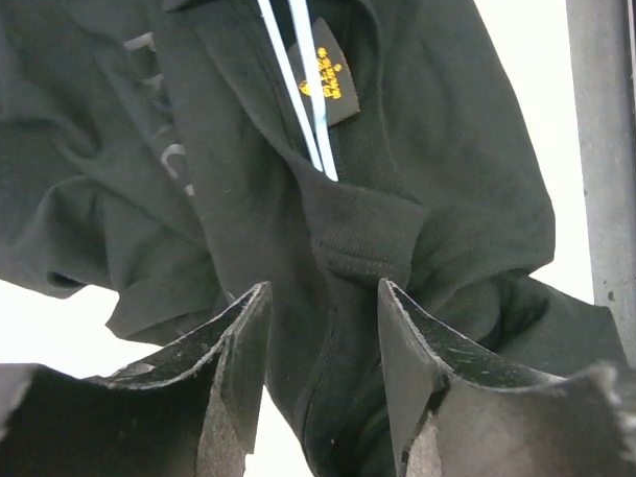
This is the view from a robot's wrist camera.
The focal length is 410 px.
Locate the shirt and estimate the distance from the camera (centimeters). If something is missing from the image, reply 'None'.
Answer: <427, 176>, 20 cm
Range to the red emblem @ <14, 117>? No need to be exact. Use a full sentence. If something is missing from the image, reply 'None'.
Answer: None
